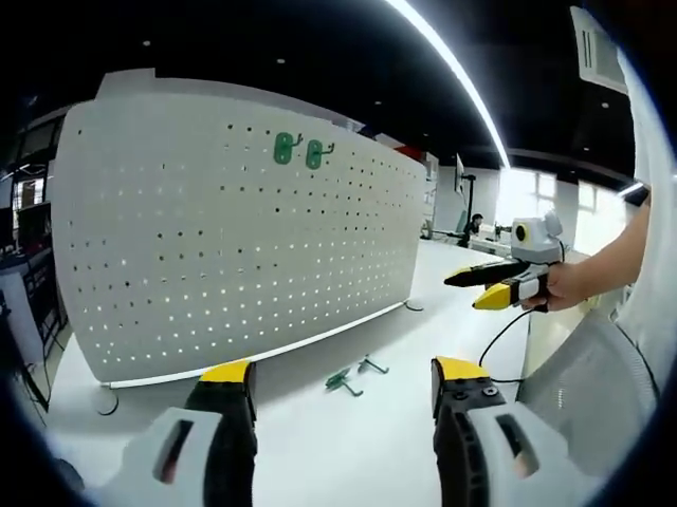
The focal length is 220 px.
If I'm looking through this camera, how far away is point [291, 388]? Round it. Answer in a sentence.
The distance from the camera to point [291, 388] is 27 cm.
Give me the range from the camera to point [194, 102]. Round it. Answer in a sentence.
Relative to the camera, point [194, 102] sits at a depth of 17 cm.
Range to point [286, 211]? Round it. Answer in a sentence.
Point [286, 211] is at a depth of 30 cm.
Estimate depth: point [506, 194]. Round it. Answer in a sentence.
Point [506, 194] sits 422 cm from the camera.
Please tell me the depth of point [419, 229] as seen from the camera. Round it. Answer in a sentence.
From the look of it, point [419, 229] is 56 cm from the camera.
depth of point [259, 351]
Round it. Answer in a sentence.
From the viewpoint of this photo, point [259, 351] is 32 cm away.
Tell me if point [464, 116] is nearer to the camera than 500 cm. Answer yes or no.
Yes.
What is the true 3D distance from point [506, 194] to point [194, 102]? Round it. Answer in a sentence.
The vector from point [506, 194] to point [194, 102] has a length of 599 cm.
